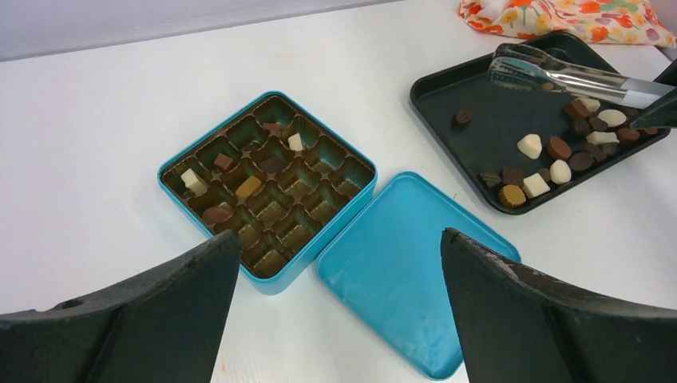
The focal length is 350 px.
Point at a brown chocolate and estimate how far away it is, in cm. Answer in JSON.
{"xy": [558, 148], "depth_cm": 47.5}
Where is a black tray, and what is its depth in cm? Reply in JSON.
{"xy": [513, 113], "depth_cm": 52.0}
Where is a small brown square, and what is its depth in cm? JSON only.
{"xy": [224, 161], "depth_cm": 40.3}
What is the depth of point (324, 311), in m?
0.37
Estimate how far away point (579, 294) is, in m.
0.08
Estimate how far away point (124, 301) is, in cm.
7.5
